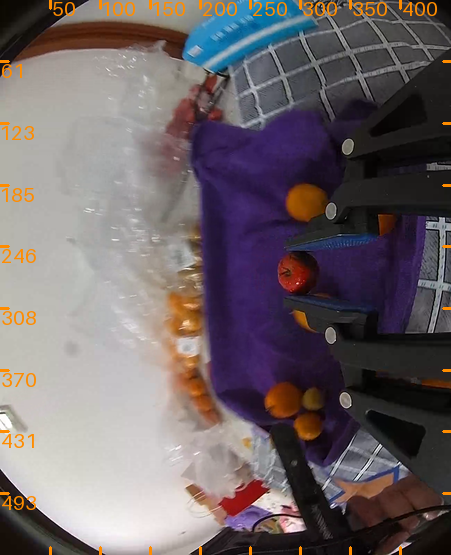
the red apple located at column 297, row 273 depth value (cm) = 10.9
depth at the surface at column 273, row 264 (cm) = 21.2
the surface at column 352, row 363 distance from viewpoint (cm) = 6.4
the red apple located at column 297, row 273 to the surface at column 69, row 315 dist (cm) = 28.6
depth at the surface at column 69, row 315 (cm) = 22.0
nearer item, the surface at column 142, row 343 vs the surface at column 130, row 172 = surface at column 130, row 172
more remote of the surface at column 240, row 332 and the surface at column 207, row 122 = surface at column 240, row 332
